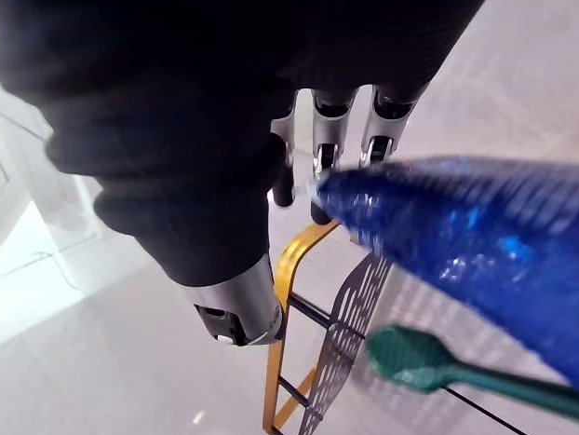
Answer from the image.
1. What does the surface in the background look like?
It is a pale, glossy surface that reflects light.
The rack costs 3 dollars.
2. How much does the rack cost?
The rack costs 3 dollars.
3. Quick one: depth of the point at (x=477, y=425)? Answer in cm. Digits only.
30.7
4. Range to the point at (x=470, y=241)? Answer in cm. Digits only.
6.2
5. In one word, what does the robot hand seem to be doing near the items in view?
Grasping
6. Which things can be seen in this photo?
Black-and-silver robot hand, shiny blue object, gold-and-black rack, green utensil-like object
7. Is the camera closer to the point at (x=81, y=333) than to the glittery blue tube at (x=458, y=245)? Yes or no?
No.
